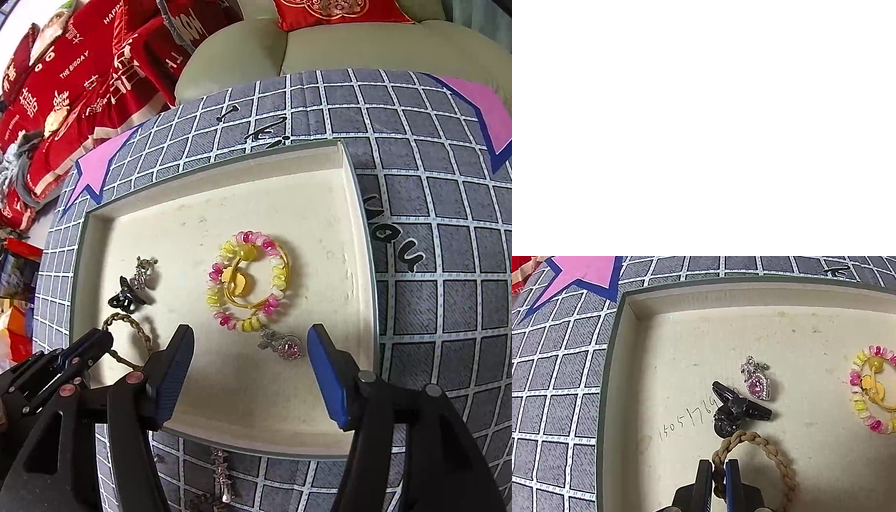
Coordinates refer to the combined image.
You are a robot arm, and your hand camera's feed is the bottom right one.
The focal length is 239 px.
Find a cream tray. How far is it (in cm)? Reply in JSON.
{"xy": [795, 334], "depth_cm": 18.5}
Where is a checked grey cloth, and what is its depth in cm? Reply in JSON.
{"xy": [536, 420], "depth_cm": 17.2}
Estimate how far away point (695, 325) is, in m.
0.19
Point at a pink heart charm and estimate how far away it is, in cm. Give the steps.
Pixel: (758, 383)
Opposite edges: (743, 380), (768, 376)
Apparent size = √((768 − 743)² + (380 − 376)²) = 25 px
Real size ≈ 1.7 cm
Depth = focal length × real size ÷ apparent size = 239 × 1.7 ÷ 25 = 16.3 cm
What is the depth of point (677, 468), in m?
0.15
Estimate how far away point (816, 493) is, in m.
0.14
